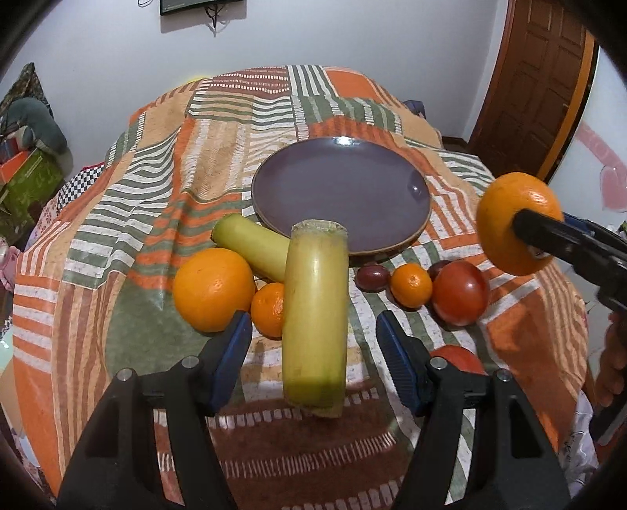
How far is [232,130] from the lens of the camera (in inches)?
13.24

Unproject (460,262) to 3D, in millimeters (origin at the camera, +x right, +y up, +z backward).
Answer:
(114, -7, -164)

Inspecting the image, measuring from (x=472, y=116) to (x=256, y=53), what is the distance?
182.6 cm

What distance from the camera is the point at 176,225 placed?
0.21 m

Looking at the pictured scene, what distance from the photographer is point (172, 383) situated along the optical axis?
0.199 feet

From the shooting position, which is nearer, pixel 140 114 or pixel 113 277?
pixel 113 277

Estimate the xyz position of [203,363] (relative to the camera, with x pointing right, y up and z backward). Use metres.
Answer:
(-0.040, -0.040, -0.075)

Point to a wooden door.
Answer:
(533, 82)

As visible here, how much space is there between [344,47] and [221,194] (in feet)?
4.21

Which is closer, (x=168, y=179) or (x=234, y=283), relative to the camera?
(x=234, y=283)

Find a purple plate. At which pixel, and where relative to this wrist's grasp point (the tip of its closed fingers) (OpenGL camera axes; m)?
(341, 188), offset (0.030, 0.106, -0.129)

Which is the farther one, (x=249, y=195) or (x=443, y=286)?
(x=249, y=195)

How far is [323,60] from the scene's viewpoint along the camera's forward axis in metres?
0.99

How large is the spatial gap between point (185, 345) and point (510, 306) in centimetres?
27.8

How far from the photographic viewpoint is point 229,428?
11.4 centimetres

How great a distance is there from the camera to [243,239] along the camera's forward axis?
0.18m

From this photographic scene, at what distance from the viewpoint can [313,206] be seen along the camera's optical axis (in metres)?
0.24

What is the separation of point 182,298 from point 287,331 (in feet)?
0.25

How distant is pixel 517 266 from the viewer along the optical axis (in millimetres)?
108
